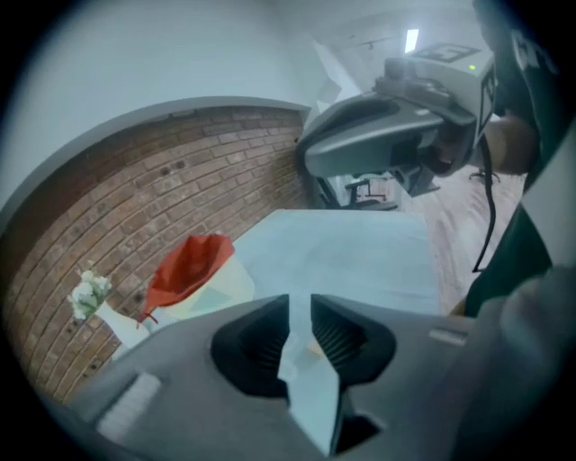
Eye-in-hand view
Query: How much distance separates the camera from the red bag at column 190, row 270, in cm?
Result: approx. 27.3 centimeters
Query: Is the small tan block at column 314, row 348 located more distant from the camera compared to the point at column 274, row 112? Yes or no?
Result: no
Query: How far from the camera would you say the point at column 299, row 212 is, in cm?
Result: approx. 75.0 centimeters
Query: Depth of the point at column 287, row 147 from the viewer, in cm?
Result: approx. 94.5 centimeters
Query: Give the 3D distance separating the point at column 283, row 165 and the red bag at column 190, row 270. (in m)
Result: approx. 0.880 meters
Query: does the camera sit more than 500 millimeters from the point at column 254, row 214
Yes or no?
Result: yes
